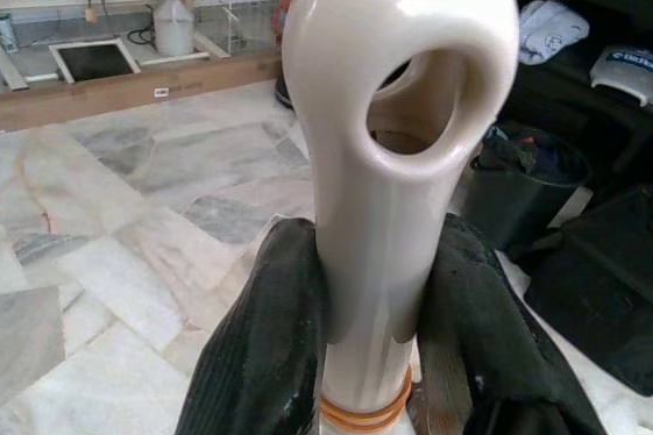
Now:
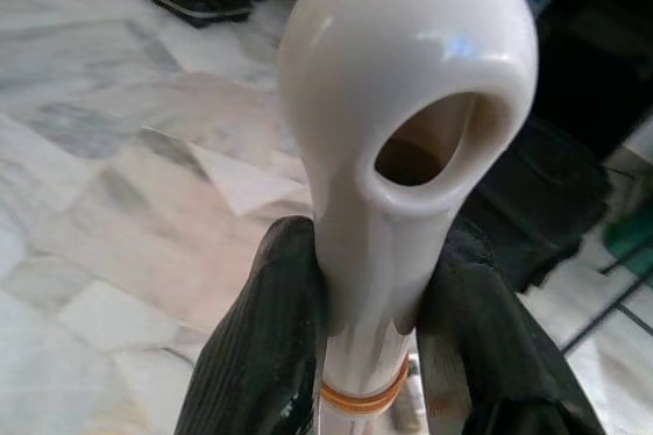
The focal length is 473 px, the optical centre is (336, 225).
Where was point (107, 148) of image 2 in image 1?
[247, 234]
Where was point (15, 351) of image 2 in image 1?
[170, 416]
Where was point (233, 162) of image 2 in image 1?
hidden
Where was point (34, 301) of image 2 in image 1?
[186, 371]
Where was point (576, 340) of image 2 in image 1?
out of view
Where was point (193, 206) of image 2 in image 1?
hidden
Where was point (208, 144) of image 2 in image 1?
hidden
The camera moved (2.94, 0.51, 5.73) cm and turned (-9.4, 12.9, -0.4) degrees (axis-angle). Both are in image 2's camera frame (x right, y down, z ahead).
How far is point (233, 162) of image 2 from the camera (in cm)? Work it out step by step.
Same point in image 1: hidden, so can't triangulate
Estimated depth ≈ 115.1 cm
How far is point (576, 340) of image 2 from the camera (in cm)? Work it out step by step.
Same point in image 1: out of view, so can't triangulate
Estimated depth ≈ 113.2 cm
